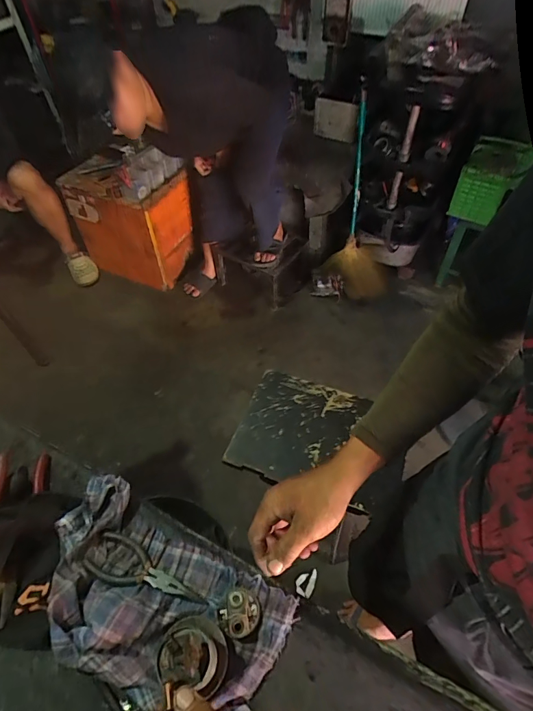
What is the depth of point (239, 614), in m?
0.433
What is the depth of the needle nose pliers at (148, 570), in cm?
47.6
